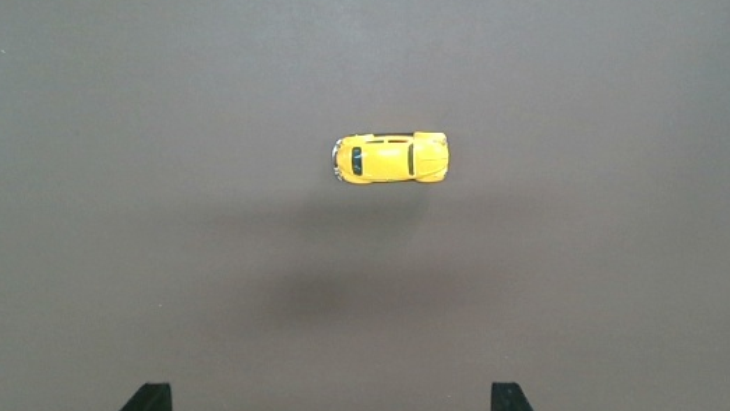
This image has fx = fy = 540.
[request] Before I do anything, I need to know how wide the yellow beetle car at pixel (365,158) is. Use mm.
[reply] 43 mm
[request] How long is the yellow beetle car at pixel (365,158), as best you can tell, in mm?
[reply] 108 mm
